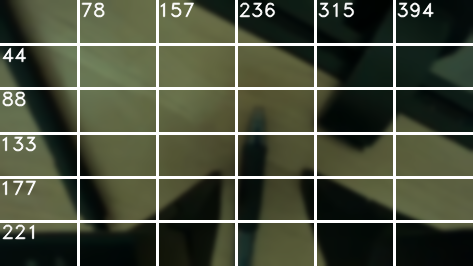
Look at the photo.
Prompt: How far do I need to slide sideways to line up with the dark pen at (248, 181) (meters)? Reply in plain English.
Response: Estimate: 0.006 meters to the left.

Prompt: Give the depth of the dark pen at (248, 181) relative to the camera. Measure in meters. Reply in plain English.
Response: Estimated at 0.096 meters.

